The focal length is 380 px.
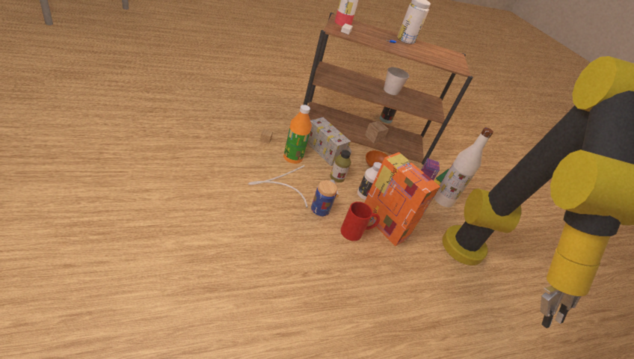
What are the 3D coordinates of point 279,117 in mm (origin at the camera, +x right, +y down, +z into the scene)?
(-144, -240, 1470)

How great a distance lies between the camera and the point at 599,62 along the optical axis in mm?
716

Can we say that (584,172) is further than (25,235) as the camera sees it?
No

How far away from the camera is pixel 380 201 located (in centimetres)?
110.8

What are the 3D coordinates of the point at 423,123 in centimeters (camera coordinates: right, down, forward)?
(47.9, -25.1, 170.0)

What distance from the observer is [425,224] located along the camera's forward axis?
1.22 metres

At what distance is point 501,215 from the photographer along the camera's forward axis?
1.01 metres

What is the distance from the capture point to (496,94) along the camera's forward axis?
214.6 cm

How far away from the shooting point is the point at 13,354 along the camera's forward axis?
697 mm

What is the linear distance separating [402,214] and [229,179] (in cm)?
52.8

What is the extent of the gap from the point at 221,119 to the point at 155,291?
70.7 centimetres

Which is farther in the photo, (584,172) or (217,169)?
(217,169)

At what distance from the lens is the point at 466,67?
4.171 feet

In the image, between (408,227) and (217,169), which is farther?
(217,169)

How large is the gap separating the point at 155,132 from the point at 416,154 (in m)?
0.96

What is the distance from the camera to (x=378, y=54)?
7.165 feet

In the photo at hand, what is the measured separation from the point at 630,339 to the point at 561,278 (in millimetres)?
648

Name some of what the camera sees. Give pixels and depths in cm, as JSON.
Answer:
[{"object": "box", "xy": [400, 197], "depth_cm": 104.3}, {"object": "bottle", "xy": [462, 170], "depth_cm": 120.2}, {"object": "jar", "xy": [413, 21], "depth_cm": 125.3}, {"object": "cube", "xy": [376, 132], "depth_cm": 145.3}]
